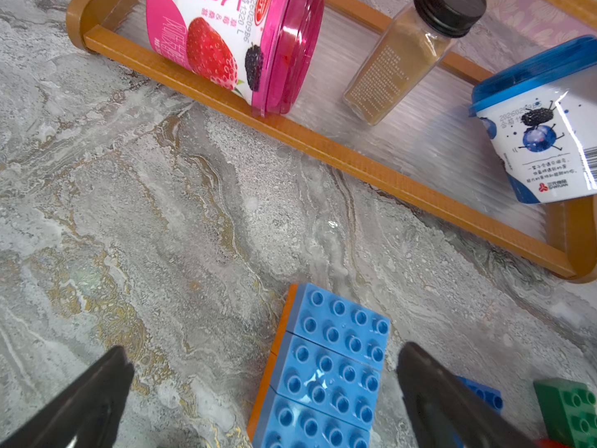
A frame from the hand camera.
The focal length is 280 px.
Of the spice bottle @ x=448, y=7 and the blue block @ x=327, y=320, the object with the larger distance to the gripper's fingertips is the spice bottle.
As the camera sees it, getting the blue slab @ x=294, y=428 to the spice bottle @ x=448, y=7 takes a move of 9 centimetres right, 23 centimetres up and 1 centimetre forward.
